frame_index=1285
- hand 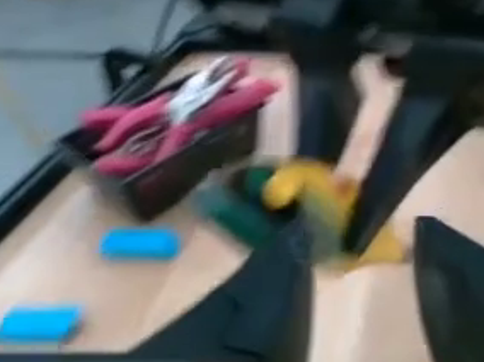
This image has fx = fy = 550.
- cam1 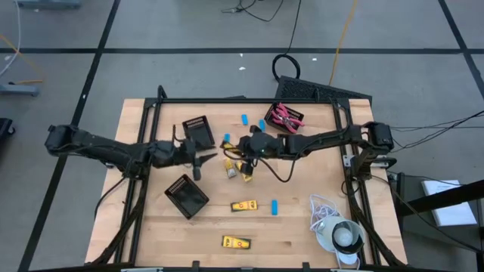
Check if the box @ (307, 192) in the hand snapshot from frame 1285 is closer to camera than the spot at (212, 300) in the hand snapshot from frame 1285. no
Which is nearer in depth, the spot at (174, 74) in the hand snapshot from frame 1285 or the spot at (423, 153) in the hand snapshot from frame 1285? spot at (423, 153) in the hand snapshot from frame 1285
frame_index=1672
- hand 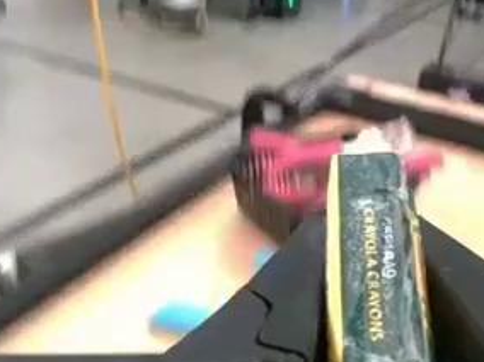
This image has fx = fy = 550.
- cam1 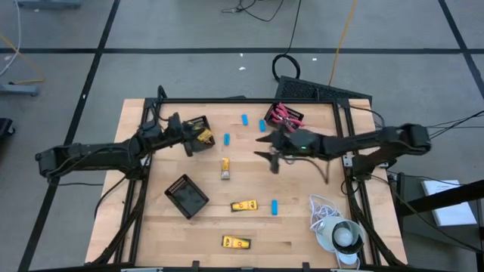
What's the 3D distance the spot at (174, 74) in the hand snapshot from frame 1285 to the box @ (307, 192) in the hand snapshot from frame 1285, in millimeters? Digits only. 520
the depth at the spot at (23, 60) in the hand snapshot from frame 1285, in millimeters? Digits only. 3317
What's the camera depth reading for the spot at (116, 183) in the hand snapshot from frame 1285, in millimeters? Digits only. 431
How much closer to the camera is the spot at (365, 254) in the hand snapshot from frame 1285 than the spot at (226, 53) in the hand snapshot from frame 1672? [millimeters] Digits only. 3931
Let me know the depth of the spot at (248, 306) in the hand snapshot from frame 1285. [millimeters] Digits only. 71
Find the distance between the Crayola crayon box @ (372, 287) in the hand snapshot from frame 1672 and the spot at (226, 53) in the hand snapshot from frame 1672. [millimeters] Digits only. 4167
